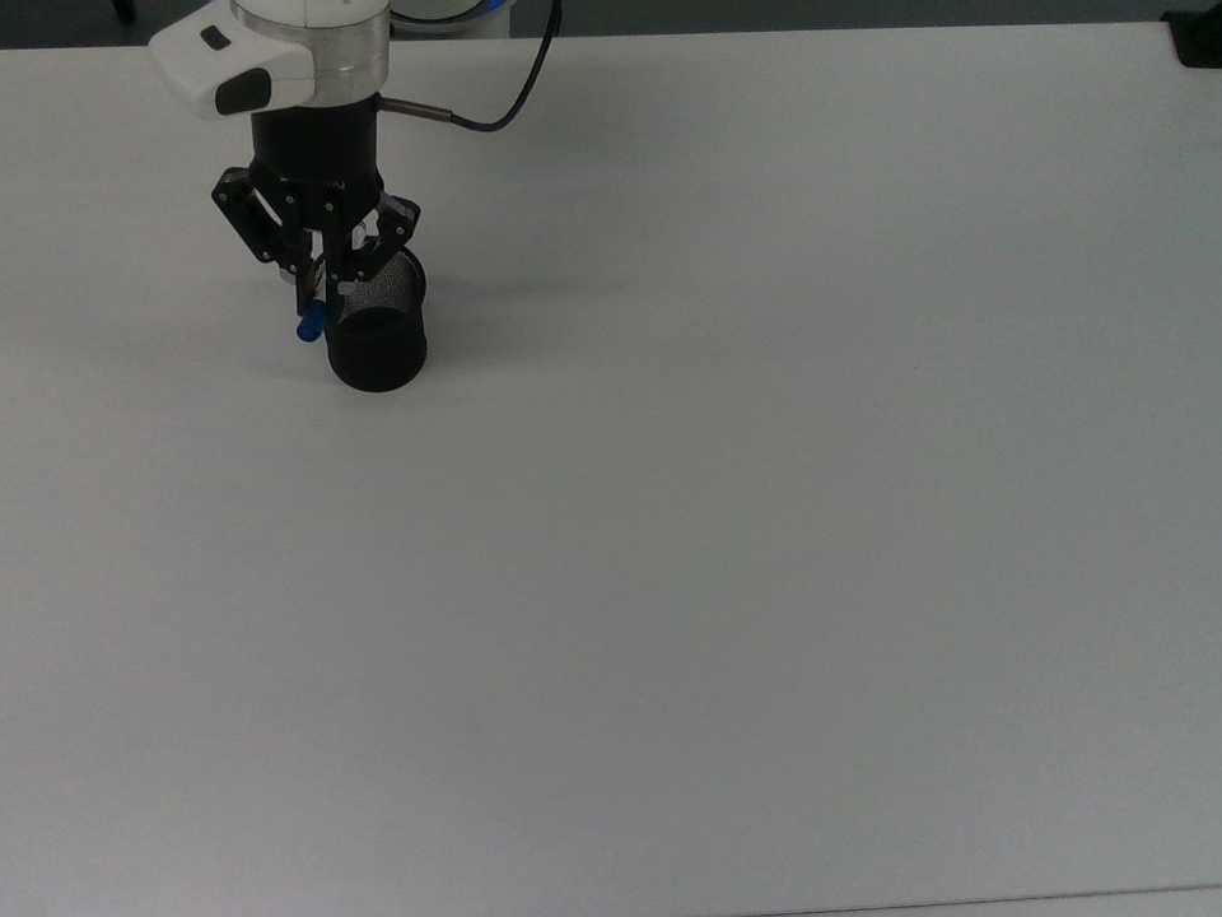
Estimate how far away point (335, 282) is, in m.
0.76
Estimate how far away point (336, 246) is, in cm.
73.3
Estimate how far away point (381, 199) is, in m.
0.72
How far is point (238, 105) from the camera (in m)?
0.61
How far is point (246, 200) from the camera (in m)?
0.73
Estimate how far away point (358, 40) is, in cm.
61.5
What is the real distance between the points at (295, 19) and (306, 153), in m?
0.08
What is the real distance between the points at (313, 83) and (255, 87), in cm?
3.2
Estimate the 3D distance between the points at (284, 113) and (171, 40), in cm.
7.0
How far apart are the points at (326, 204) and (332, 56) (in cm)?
11.2
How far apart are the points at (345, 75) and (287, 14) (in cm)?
4.6
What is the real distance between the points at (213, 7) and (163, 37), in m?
0.03
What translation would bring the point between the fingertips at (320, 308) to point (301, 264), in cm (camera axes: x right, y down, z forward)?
-0.6, -2.5, -3.7
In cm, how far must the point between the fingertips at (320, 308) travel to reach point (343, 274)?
5.0
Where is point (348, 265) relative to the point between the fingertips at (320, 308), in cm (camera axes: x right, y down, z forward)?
2.6, -2.4, -4.0
